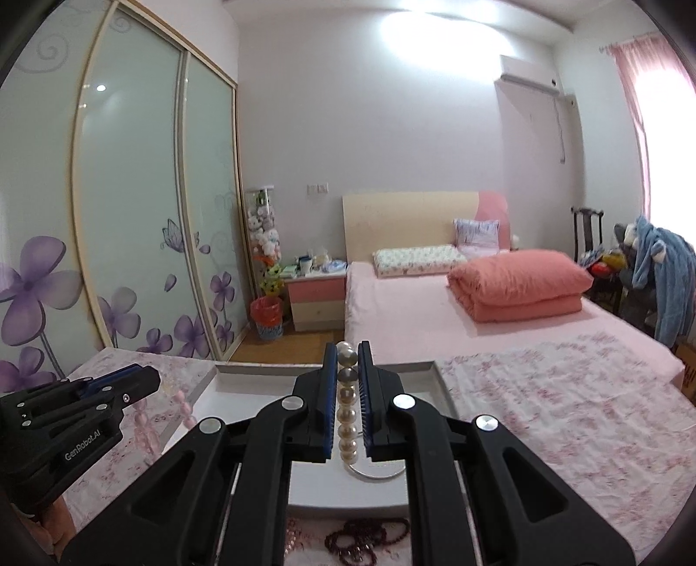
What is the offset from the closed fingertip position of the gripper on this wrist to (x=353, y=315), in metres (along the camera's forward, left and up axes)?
(1.224, -0.026, -0.128)

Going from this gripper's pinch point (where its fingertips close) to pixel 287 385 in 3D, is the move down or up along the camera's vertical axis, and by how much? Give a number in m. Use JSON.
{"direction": "down", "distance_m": 0.111}

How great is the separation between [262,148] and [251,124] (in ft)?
0.92

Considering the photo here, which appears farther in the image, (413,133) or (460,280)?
(413,133)

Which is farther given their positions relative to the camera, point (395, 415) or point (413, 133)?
point (413, 133)

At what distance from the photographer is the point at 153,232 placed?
1.12m

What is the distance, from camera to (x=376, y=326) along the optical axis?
3.978 ft

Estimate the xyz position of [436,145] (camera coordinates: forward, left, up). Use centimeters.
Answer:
(203.9, -77.2, 119.4)

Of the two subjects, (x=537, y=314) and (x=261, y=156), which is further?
(x=261, y=156)

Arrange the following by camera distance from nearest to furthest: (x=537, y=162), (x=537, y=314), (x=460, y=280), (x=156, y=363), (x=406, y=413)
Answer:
(x=406, y=413)
(x=156, y=363)
(x=537, y=314)
(x=460, y=280)
(x=537, y=162)

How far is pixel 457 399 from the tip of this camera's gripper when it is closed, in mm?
258

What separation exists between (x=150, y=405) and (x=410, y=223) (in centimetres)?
215.6

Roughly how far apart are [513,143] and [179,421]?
9.596 feet

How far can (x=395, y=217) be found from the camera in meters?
2.17

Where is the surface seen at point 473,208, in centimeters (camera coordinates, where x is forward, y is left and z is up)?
(211.4, -110.0, 65.0)

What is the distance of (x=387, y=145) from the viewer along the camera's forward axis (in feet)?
6.76

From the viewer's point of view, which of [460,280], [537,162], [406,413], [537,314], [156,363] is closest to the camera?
[406,413]

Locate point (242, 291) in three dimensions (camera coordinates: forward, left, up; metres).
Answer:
(2.174, 0.899, -0.080)

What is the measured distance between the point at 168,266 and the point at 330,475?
144.9 cm

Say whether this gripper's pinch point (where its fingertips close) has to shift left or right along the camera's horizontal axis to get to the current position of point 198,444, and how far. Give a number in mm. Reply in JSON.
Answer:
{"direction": "left", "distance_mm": 43}

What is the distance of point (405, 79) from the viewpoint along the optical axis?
6.111 ft

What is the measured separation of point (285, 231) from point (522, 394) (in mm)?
2230

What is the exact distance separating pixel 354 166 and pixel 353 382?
7.394 ft

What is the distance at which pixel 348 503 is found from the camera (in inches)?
7.29

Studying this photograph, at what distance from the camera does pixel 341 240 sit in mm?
2300

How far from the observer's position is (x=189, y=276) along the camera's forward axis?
1.45 m

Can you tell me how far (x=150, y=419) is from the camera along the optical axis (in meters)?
0.27
